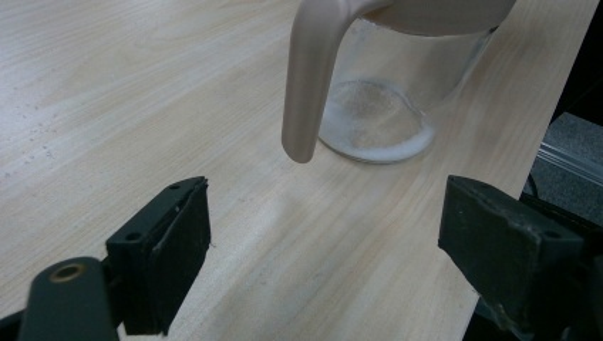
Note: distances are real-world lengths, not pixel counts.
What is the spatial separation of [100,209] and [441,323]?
0.512ft

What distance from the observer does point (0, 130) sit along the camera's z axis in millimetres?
164

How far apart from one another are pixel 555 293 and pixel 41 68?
0.272 m

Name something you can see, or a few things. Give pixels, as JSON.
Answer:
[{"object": "jar", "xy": [398, 85]}]

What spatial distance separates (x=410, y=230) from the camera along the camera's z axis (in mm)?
148

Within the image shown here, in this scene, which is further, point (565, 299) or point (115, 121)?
point (115, 121)

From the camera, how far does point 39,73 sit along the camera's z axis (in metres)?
0.195

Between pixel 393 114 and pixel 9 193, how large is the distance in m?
0.205

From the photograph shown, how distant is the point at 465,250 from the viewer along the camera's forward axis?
0.082 m

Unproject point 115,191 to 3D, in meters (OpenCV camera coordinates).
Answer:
(-0.090, 0.010, 0.148)

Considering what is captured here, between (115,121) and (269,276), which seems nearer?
(269,276)

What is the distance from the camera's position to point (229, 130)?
0.178 m

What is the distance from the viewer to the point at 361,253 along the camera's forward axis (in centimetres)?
13.9

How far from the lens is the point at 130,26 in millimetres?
236

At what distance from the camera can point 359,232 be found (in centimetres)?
14.5

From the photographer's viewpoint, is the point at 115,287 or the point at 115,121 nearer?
the point at 115,287

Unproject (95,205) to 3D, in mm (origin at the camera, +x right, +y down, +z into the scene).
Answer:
(-95, 16, 142)

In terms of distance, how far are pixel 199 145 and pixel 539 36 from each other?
31.0 centimetres
